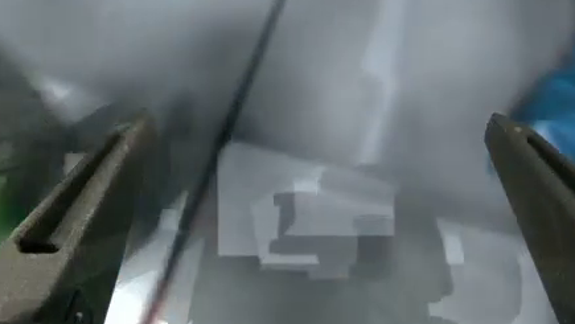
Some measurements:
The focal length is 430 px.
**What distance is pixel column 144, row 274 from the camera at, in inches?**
6.5 in

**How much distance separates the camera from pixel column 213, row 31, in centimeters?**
22.1 cm

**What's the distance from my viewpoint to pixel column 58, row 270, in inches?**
2.9 in

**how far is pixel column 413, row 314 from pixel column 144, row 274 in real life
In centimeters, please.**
10.1 cm

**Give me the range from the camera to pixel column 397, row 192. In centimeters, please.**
18.4 cm

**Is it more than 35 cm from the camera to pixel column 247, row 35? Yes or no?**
no

